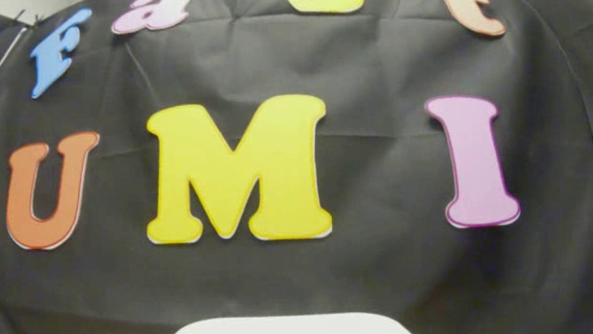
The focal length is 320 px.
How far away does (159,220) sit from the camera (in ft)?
1.762

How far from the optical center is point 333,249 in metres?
0.518

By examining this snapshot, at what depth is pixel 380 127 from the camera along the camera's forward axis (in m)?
0.576

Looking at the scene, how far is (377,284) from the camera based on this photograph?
49.2 centimetres

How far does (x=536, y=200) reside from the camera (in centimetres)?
51.3

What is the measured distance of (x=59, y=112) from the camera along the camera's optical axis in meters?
0.609

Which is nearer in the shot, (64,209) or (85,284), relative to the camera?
(85,284)

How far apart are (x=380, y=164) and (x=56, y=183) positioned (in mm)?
702

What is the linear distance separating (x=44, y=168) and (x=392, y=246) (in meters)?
0.799

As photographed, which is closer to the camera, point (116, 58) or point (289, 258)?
point (289, 258)

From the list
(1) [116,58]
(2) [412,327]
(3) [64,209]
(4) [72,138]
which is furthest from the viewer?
(1) [116,58]

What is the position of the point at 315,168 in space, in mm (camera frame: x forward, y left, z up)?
(554, -34, -3)

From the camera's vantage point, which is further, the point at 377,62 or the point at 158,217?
the point at 377,62

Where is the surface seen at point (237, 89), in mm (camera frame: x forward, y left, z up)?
(605, 117, 183)

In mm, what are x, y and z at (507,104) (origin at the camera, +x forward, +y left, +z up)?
(556, -454, 193)

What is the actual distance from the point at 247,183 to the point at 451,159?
1.256 ft

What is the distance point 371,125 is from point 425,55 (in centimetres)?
26.1

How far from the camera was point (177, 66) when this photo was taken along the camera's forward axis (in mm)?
629

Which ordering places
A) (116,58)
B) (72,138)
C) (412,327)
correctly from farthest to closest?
(116,58), (72,138), (412,327)

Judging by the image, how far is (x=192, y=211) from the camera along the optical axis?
542 mm

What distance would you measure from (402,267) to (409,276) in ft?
0.080

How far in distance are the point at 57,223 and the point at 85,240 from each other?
9.8 centimetres

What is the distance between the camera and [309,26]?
0.662 meters
